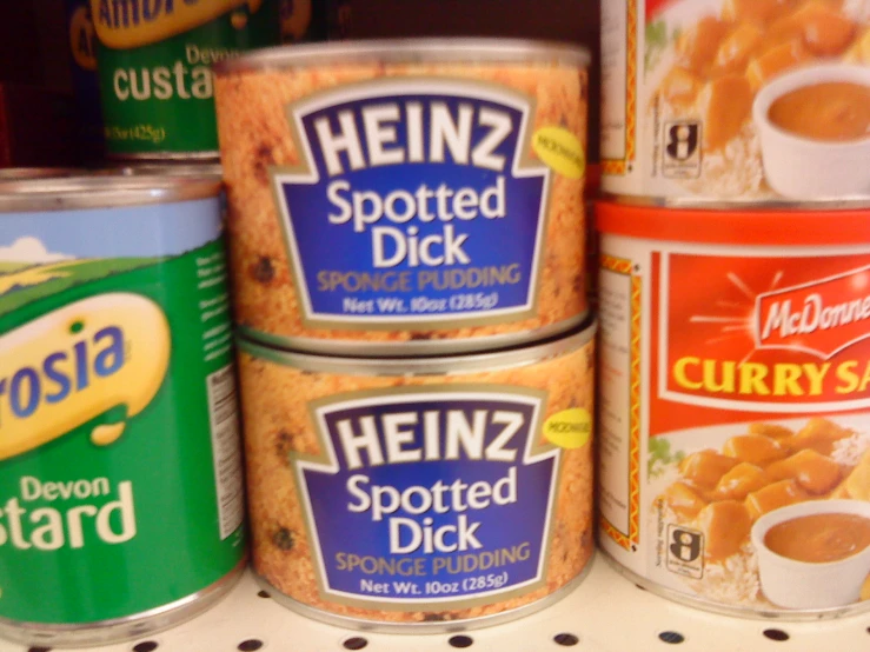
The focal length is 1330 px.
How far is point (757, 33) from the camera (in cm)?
29.9
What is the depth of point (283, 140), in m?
0.311
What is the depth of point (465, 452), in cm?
31.9
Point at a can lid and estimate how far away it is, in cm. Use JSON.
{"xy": [409, 55], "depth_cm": 30.1}
